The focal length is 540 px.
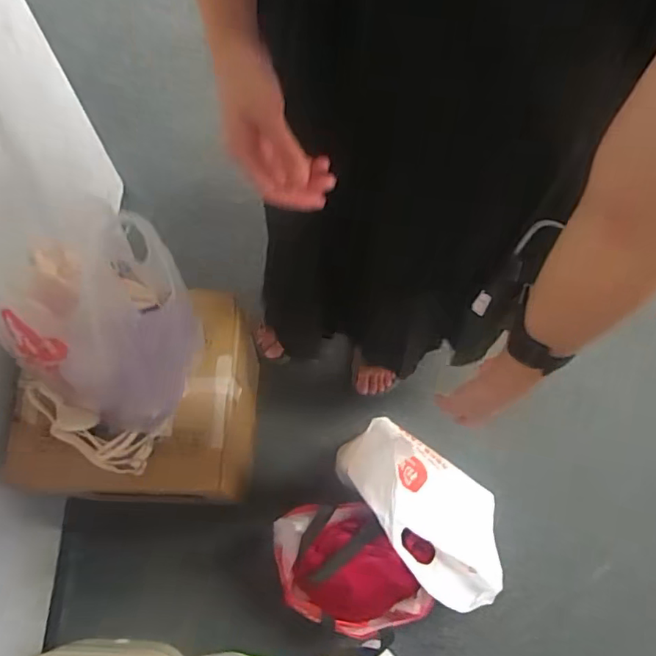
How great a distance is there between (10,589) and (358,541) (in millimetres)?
553

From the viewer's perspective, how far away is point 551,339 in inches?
17.20

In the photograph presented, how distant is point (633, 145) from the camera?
0.990ft

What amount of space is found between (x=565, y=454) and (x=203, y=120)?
1152mm

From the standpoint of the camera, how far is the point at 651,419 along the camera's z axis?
47.22 inches

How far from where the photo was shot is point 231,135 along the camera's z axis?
0.438 metres

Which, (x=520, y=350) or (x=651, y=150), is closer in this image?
(x=651, y=150)

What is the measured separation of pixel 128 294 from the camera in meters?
0.527

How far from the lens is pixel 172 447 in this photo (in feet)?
2.555

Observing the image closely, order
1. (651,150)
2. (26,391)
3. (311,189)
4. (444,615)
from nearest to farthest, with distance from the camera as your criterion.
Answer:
(651,150) → (311,189) → (26,391) → (444,615)

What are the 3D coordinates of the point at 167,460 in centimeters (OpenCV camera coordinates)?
(-23.3, 19.8, 77.7)

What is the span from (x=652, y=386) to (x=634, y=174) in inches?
43.34

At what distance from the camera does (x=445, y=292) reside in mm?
789

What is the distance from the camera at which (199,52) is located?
1.378 m

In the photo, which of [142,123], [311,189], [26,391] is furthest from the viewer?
[142,123]

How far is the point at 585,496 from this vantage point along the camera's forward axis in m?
1.155

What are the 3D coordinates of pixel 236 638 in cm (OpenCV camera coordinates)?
(-18.6, 63.3, 104.2)

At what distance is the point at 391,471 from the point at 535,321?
43.9cm

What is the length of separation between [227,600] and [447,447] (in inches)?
22.44

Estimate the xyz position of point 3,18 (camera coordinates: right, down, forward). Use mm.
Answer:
(-449, -423, 801)

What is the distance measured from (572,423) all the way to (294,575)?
74.7 centimetres

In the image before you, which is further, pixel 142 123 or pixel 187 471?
pixel 142 123

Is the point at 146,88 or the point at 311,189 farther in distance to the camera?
the point at 146,88
